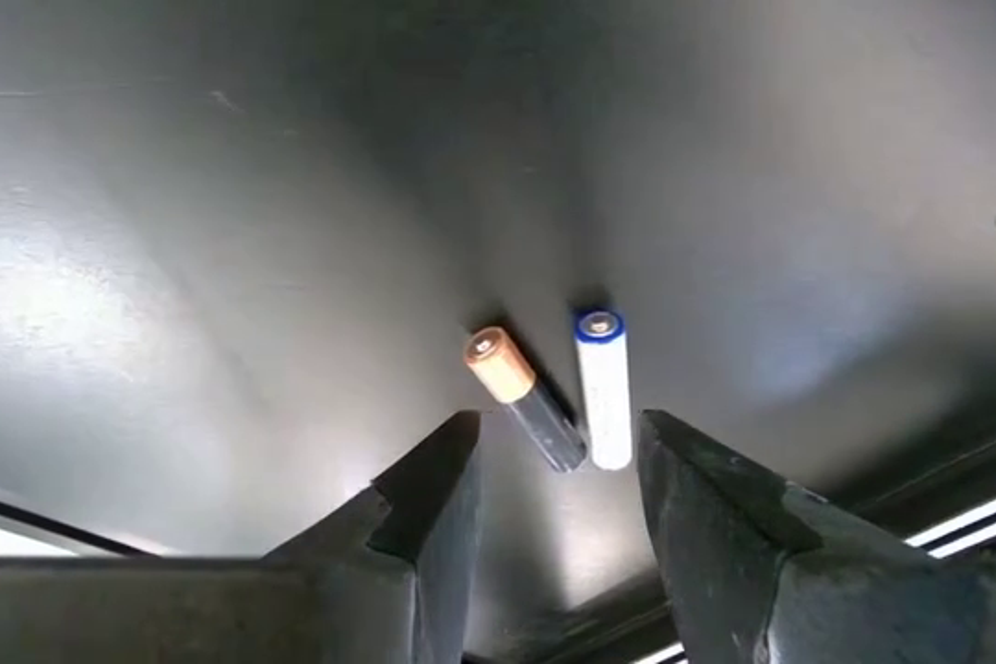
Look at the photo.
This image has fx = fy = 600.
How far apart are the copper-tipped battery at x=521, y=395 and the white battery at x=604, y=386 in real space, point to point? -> 1.8 centimetres
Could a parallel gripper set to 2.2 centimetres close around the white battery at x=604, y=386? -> yes
